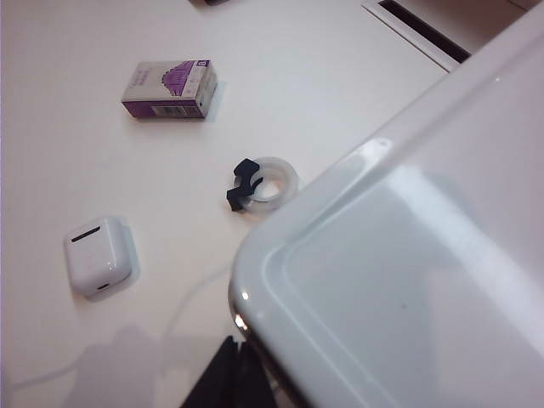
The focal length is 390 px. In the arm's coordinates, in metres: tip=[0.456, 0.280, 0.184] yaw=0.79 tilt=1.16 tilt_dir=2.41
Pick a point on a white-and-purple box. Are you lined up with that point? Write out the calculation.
White-and-purple box: pixel (167, 87)
Spot straight below the gripper: below the image
Error right in the image ≈ -0.111 m
Error up in the image ≈ 0.261 m
Image right, in the arm's axes = (cos(yaw), sin(yaw)) = (cos(0.79), sin(0.79)) = (0.704, 0.710)
Image up, in the arm's axes = (-sin(yaw), cos(yaw)) = (-0.710, 0.704)
Move = error right * image right + error up * image up = -0.111 * (0.704, 0.710) + 0.261 * (-0.710, 0.704) = (-0.263, 0.105) m
Goal = tip + move = (0.456, 0.280) + (-0.263, 0.105) = (0.193, 0.385) m
Distance to move = sqrt((-0.263)^2 + 0.105^2) = 0.283 m
Lined up (within 0.02 m)? 0.283 >= 0.02, so no
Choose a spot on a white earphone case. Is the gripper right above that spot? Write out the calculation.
White earphone case: pixel (98, 256)
Spot straight below the gripper: below the image
Error right in the image ≈ -0.135 m
Error up in the image ≈ 0.098 m
Image right, in the arm's axes = (cos(yaw), sin(yaw)) = (cos(0.79), sin(0.79)) = (0.704, 0.710)
Image up, in the arm's axes = (-sin(yaw), cos(yaw)) = (-0.710, 0.704)
Move = error right * image right + error up * image up = -0.135 * (0.704, 0.710) + 0.098 * (-0.710, 0.704) = (-0.165, -0.027) m
Goal = tip + move = (0.456, 0.280) + (-0.165, -0.027) = (0.291, 0.253) m
Distance to move = sqrt((-0.165)^2 + (-0.027)^2) = 0.167 m
Lined up (within 0.02 m)? 0.167 >= 0.02, so no
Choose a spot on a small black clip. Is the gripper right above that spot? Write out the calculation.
Small black clip: pixel (241, 185)
Spot straight below the gripper: below the image
Error right in the image ≈ -0.037 m
Error up in the image ≈ 0.151 m
Image right, in the arm's axes = (cos(yaw), sin(yaw)) = (cos(0.79), sin(0.79)) = (0.704, 0.710)
Image up, in the arm's axes = (-sin(yaw), cos(yaw)) = (-0.710, 0.704)
Move = error right * image right + error up * image up = -0.037 * (0.704, 0.710) + 0.151 * (-0.710, 0.704) = (-0.133, 0.080) m
Goal = tip + move = (0.456, 0.280) + (-0.133, 0.080) = (0.323, 0.360) m
Distance to move = sqrt((-0.133)^2 + 0.080^2) = 0.155 m
Lined up (within 0.02 m)? 0.155 >= 0.02, so no
